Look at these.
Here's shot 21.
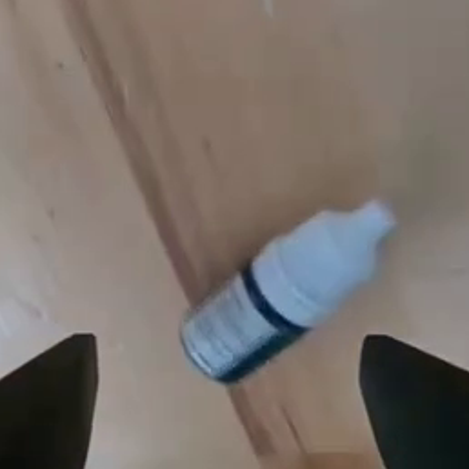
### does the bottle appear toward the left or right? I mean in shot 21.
Right

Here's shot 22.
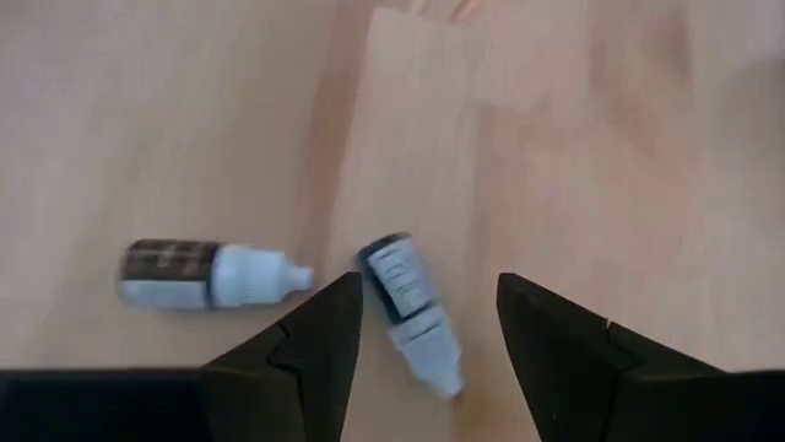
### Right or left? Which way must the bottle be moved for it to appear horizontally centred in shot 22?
Right

